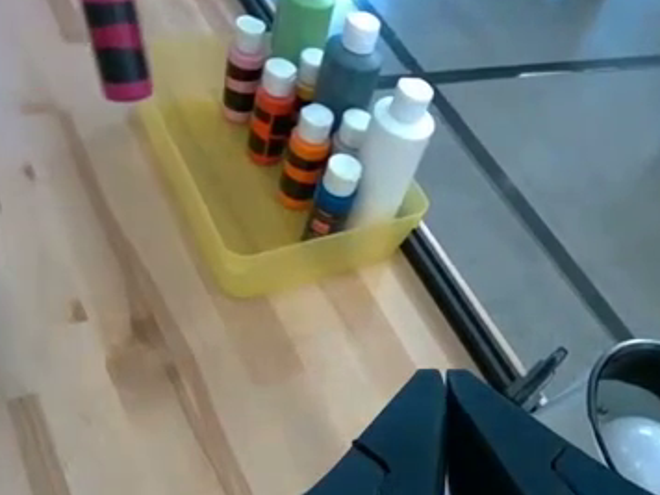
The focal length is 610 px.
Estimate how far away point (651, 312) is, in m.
1.92
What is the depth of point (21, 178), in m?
0.49
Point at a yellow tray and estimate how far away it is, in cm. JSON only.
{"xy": [243, 227], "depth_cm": 53.0}
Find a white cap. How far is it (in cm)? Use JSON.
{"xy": [362, 25], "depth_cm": 47.0}
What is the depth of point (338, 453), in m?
0.44
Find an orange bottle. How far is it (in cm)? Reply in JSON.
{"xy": [273, 119], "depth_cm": 53.7}
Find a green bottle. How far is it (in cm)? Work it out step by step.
Position in the image: (304, 4)
Opposite edges: (277, 10), (330, 19)
Span in pixels = √((330 − 277)² + (19 − 10)²) = 54 px
True span ≈ 4.7 cm
Distance = focal length × true span ÷ span in pixels = 610 × 4.7 ÷ 54 = 53.1 cm
